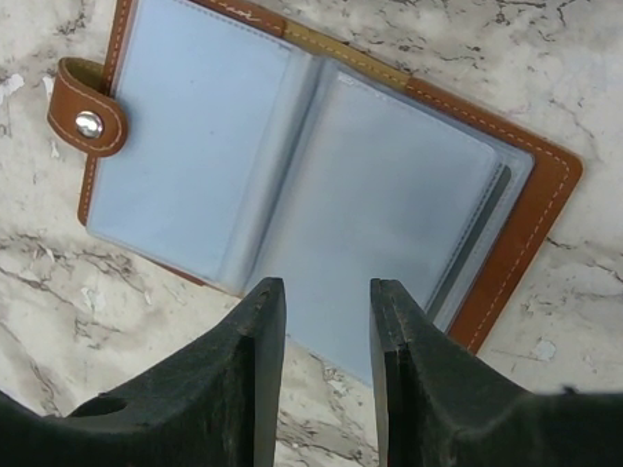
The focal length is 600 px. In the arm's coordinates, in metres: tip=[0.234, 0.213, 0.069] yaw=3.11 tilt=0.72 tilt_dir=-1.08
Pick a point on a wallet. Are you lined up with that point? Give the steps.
Wallet: at (292, 164)
Spot straight below the gripper: (387, 241)
Error right in the image ≈ -0.035 m
Error up in the image ≈ 0.022 m
Image right, in the arm's axes = (cos(yaw), sin(yaw)) = (cos(3.11), sin(3.11)) = (-1.000, 0.032)
Image up, in the arm's axes = (-sin(yaw), cos(yaw)) = (-0.032, -1.000)
Move = error right * image right + error up * image up = -0.035 * (-1.000, 0.032) + 0.022 * (-0.032, -1.000) = (0.034, -0.023) m
Target = tip + move = (0.234, 0.213) + (0.034, -0.023) = (0.268, 0.190) m
Distance to move = sqrt(0.034^2 + (-0.023)^2) = 0.041 m
Lined up (within 0.02 m)? 0.041 >= 0.02, so no
